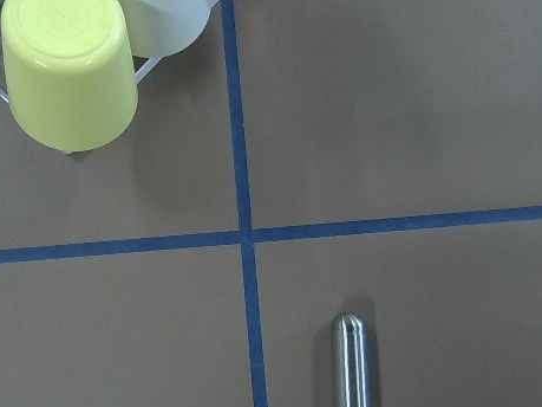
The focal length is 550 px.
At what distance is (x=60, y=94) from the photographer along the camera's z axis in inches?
10.50

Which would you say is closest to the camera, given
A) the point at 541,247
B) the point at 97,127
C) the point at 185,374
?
the point at 97,127

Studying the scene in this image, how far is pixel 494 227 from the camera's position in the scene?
0.416m

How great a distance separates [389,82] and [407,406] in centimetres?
23.8

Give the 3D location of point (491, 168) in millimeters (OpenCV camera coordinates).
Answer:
(164, -26, 421)

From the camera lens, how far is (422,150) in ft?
1.374

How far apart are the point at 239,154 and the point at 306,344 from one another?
147mm

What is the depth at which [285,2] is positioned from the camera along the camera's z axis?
42.6 cm

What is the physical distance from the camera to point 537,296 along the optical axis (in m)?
0.412

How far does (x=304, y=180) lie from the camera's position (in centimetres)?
41.1

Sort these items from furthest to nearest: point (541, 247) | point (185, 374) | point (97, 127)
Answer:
point (541, 247), point (185, 374), point (97, 127)

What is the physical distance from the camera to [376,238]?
0.409 meters

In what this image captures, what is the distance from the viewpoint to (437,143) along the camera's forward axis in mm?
420

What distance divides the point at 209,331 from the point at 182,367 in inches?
1.25

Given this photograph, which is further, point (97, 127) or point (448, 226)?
point (448, 226)

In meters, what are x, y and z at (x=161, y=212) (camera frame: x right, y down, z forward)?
(-0.081, 0.007, 0.402)

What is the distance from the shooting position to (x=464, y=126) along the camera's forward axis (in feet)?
1.388

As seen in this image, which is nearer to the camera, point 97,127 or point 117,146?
point 97,127

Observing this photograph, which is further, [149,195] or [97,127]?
[149,195]

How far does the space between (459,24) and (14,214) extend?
0.365m

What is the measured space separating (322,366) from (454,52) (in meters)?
0.255

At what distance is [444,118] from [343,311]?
16.3 centimetres

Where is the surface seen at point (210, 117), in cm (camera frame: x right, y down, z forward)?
(-4.5, -6.4, 41.2)
